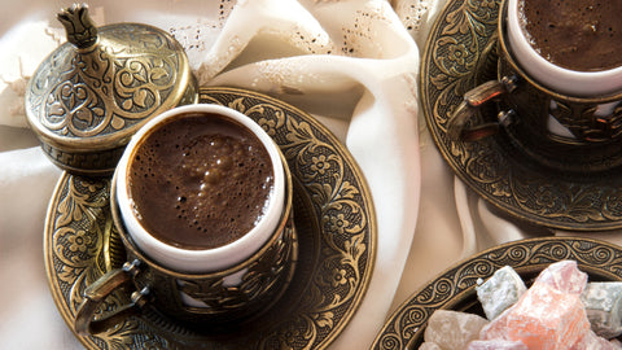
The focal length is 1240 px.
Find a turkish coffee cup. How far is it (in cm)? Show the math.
Pixel: (198, 223)
Edges: (165, 314), (240, 114)
Size in pixels = √((240 - 165)² + (314 - 114)²) = 214 px
Physical size ≈ 8.0 cm
Distance = focal length · physical size / size in pixels = 1240 · 8.0 / 214 = 46.4 cm
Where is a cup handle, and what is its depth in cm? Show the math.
Pixel: (101, 294)
Edges: (78, 333), (139, 261)
Size in pixels = √((139 - 78)² + (333 - 261)²) = 94 px
Physical size ≈ 3.4 cm
Distance = focal length · physical size / size in pixels = 1240 · 3.4 / 94 = 44.9 cm
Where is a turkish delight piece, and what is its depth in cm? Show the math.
Pixel: (500, 292)
Edges: (483, 311), (516, 274)
Size in pixels = √((516 - 483)² + (311 - 274)²) = 50 px
Physical size ≈ 1.9 cm
Distance = focal length · physical size / size in pixels = 1240 · 1.9 / 50 = 47.1 cm
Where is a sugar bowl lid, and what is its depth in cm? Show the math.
Pixel: (104, 90)
Edges: (42, 141), (170, 35)
Size in pixels = √((170 - 42)² + (141 - 35)²) = 166 px
Physical size ≈ 6.6 cm
Distance = focal length · physical size / size in pixels = 1240 · 6.6 / 166 = 49.3 cm
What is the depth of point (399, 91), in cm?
53.2
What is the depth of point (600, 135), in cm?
49.1
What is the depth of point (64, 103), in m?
0.49
